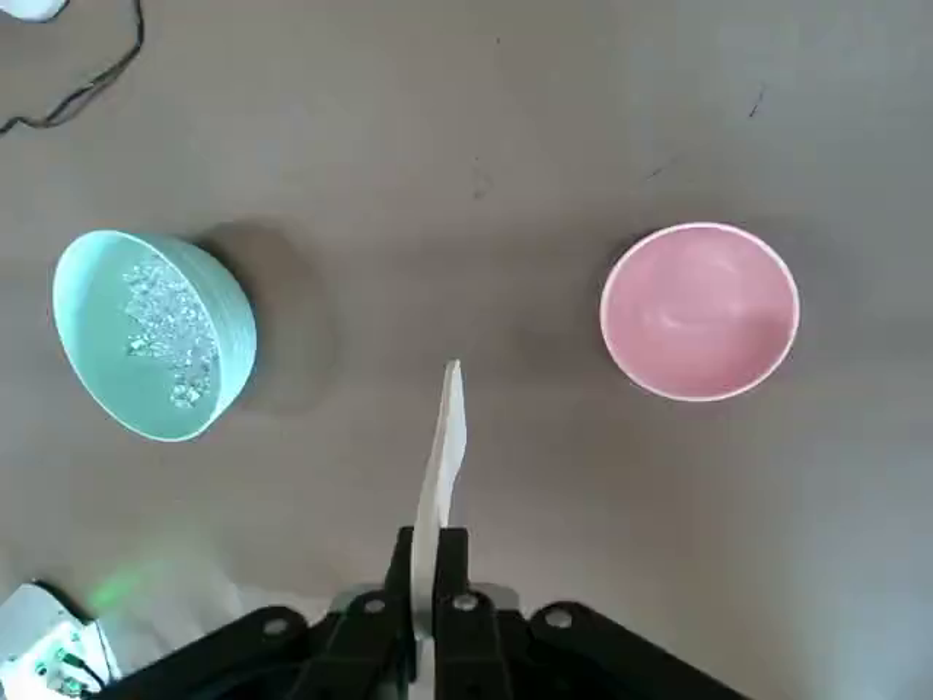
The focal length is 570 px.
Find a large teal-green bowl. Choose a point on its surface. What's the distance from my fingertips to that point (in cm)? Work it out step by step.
Where the fingertips would meet: pixel (437, 550), depth ≈ 15.6 cm
Large teal-green bowl: pixel (153, 333), depth ≈ 56.8 cm
Ahead = object depth - fingertip depth = 56.8 - 15.6 = 41.2 cm
Right of the fingertips ≈ -31.0 cm
Down from the fingertips ≈ -7.4 cm
Total distance = √(ahead² + right² + down²) = √(41.2² + (-31.0)² + (-7.4)²) = 52.1 cm
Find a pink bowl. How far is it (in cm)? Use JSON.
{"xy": [700, 309], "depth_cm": 40.6}
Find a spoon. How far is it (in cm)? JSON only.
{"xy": [440, 454], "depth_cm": 18.9}
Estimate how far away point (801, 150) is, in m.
0.359
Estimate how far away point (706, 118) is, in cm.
37.1
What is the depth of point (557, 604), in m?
0.105
